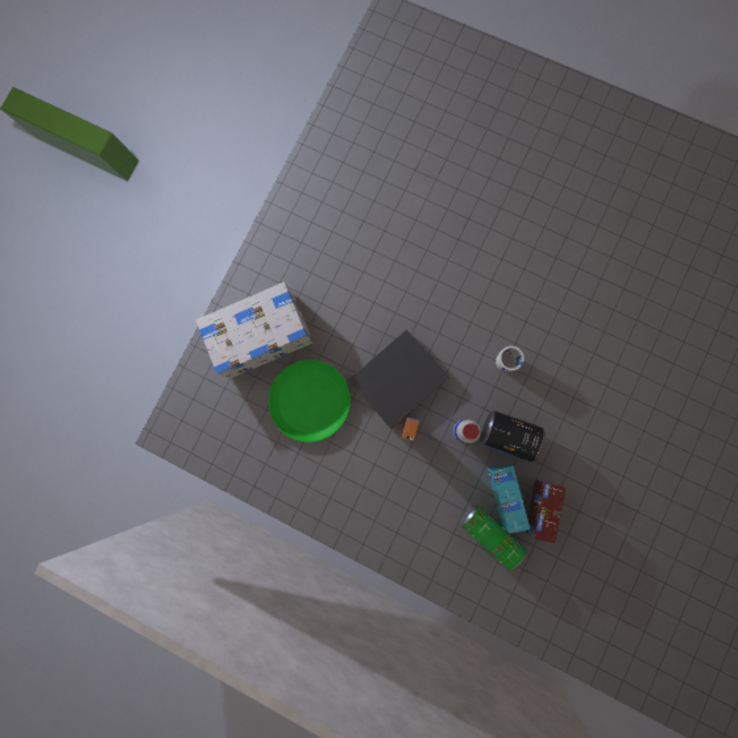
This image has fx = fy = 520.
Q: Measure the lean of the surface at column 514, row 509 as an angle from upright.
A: ~90 deg
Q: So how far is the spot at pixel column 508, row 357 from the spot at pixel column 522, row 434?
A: ~17.4 cm
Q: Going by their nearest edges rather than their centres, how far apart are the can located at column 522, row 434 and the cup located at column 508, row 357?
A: ~8.5 cm
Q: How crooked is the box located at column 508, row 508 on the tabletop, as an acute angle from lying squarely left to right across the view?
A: ~77 deg
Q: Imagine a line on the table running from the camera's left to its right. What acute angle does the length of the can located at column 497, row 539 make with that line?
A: ~42 deg
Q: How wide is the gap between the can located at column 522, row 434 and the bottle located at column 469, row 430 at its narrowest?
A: ~1.2 cm
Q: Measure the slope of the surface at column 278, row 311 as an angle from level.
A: ~0 deg
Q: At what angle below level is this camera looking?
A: ~83 deg
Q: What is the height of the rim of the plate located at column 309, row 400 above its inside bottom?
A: ~1.3 cm
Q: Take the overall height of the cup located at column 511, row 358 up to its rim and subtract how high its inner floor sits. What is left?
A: ~5.4 cm
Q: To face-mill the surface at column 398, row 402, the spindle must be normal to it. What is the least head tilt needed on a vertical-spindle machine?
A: ~0 deg
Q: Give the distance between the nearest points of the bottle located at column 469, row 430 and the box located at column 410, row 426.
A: ~7.7 cm
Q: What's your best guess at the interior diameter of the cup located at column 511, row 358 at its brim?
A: ~4.2 cm
